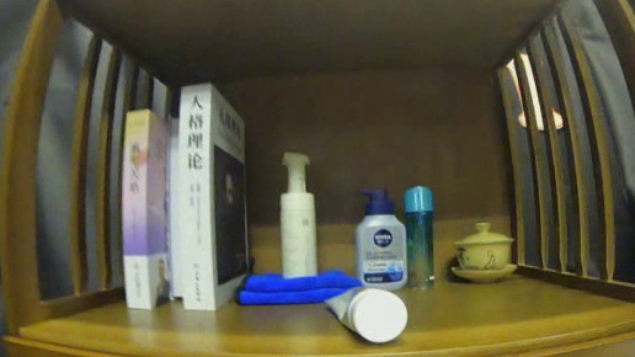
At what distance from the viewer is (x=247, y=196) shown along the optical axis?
593 mm

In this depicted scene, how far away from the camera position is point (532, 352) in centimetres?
21.3

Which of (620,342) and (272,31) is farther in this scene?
(272,31)

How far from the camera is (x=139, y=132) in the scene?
40.6 centimetres

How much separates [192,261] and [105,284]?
0.396 feet

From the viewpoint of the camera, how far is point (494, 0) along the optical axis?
403 millimetres

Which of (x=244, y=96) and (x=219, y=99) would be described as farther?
(x=244, y=96)

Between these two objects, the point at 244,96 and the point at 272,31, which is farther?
the point at 244,96

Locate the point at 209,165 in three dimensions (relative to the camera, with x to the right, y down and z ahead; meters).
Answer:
(-0.109, -0.017, 0.401)

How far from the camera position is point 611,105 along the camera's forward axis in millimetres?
1004

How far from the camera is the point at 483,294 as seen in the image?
0.393m

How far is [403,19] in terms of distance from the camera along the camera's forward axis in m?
0.462

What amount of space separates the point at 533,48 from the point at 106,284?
24.80 inches

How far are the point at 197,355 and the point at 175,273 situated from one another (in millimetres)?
197

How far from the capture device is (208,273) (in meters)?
0.379

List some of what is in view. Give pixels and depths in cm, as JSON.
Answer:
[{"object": "small lidded cup", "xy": [484, 251], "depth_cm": 47.0}, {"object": "folded blue cloth", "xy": [281, 283], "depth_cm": 41.1}, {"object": "white pump bottle", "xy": [298, 220], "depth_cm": 47.8}, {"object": "white tube", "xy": [369, 313], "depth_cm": 24.7}, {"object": "blue-capped bottle", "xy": [382, 241], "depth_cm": 46.6}, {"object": "countertop", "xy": [207, 340], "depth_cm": 26.5}]

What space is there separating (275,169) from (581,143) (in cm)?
42.2

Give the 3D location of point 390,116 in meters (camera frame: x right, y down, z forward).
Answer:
(0.112, -0.112, 0.610)
